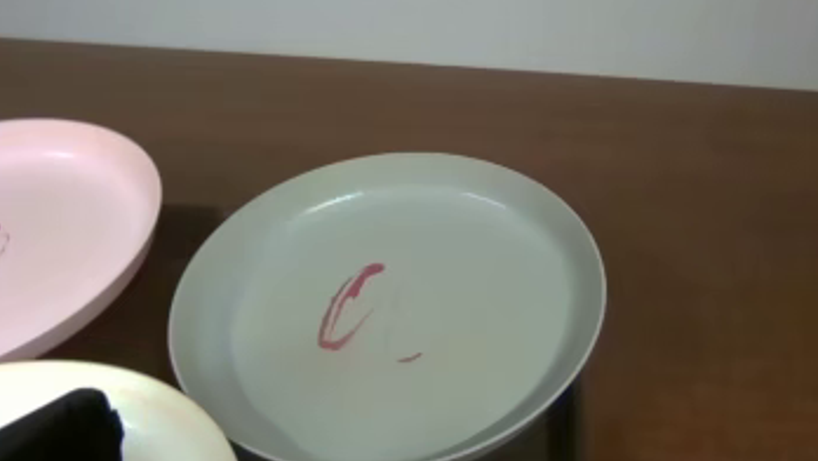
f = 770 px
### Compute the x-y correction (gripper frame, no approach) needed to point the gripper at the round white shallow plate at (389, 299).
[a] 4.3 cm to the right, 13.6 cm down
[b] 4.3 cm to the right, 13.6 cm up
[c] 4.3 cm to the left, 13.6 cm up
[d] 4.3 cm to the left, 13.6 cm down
d

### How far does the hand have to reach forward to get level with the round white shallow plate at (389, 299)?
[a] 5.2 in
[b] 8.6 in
b

